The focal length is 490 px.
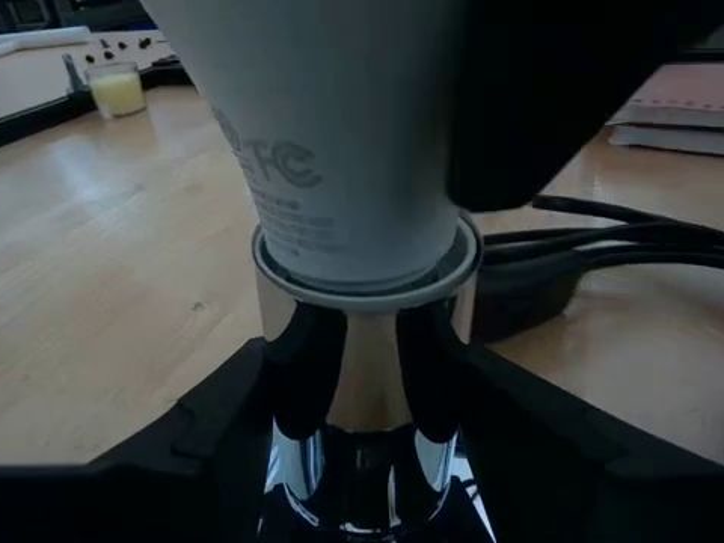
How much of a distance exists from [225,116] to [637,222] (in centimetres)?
18.4

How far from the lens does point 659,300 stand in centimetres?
19.4

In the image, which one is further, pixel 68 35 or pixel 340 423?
pixel 68 35

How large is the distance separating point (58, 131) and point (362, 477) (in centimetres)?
47.0

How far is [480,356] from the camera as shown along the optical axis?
9.6 centimetres

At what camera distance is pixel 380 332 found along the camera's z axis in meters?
0.080

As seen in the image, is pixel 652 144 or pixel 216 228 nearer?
pixel 216 228

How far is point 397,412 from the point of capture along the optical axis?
0.090 metres

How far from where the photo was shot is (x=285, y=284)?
79mm

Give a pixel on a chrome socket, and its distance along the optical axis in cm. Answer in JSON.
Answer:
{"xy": [361, 376], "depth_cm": 8.4}

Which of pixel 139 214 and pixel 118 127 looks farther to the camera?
pixel 118 127

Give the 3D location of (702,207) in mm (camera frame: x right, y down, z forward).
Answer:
(164, -31, 251)

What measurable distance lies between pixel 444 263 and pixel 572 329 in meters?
0.119

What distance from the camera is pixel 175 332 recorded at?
7.31 inches

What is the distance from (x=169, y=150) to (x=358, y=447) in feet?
1.094

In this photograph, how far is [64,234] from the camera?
25.9 cm

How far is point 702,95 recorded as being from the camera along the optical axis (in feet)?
1.021

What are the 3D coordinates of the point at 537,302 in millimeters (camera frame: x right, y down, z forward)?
(60, 11, 175)
